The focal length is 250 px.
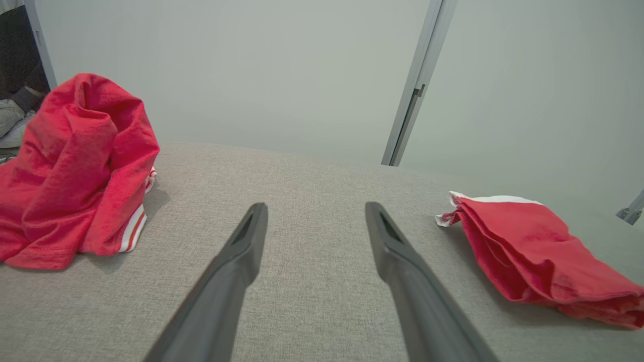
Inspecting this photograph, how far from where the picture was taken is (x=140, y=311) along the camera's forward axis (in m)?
0.179

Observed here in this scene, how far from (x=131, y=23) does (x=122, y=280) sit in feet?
1.792

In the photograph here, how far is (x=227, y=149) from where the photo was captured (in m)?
0.420

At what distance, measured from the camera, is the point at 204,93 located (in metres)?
0.563

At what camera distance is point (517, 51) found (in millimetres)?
557

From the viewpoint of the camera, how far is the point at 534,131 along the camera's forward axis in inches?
26.00

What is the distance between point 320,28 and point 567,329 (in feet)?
1.940

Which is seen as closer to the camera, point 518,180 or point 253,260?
point 253,260

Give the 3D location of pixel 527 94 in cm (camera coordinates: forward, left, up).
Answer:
(60.8, -52.8, 21.1)

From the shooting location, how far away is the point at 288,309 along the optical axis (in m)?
0.196

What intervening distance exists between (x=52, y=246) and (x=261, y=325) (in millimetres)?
186

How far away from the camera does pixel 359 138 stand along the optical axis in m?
0.632

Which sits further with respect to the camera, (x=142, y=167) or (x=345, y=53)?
(x=345, y=53)

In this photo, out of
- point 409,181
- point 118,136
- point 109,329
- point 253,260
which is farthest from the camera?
point 409,181

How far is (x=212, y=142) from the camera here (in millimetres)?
618

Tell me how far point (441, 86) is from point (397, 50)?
0.144 m

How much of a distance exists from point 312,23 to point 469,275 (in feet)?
1.724

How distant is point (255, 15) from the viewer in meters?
0.494

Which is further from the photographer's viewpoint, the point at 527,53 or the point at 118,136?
the point at 527,53

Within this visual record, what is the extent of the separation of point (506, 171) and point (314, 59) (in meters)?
0.640

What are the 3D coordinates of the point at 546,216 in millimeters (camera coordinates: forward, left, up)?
(263, -250, -45)

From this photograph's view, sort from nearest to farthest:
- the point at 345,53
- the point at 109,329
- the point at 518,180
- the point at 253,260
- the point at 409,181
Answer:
the point at 253,260 → the point at 109,329 → the point at 409,181 → the point at 345,53 → the point at 518,180

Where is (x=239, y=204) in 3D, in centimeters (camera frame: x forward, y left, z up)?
(29.1, 9.6, -3.4)
